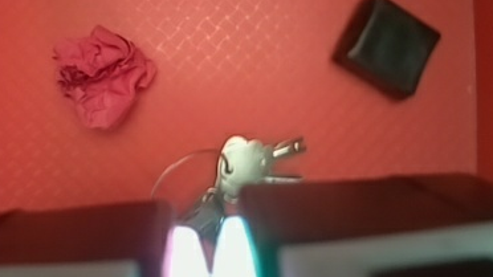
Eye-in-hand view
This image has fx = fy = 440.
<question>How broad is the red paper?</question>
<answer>About 51 millimeters.</answer>
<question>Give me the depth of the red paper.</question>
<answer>About 231 millimeters.</answer>
